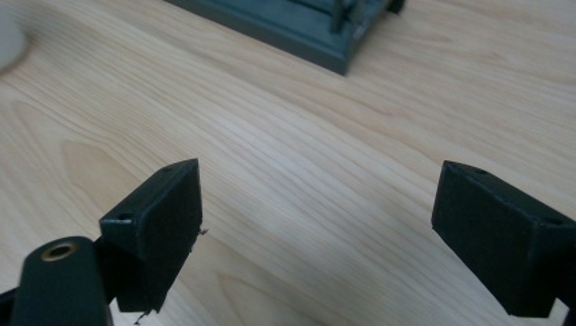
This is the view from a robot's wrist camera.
Q: Compared to pixel (332, 140), how much farther from the lens is the basket near (319, 26) in metres?
A: ~0.032 m.
Q: Which lies at the greater depth: pixel (457, 140) or pixel (314, 234)?
A: Pixel (457, 140).
Q: is pixel (63, 78) closer than 0.5 m to the camera
A: Yep.
Q: Which one's nearer, pixel (503, 27) or pixel (151, 105)?
A: Pixel (151, 105).
Q: Say the depth of pixel (352, 139). Answer in metres.
A: ~0.169 m.
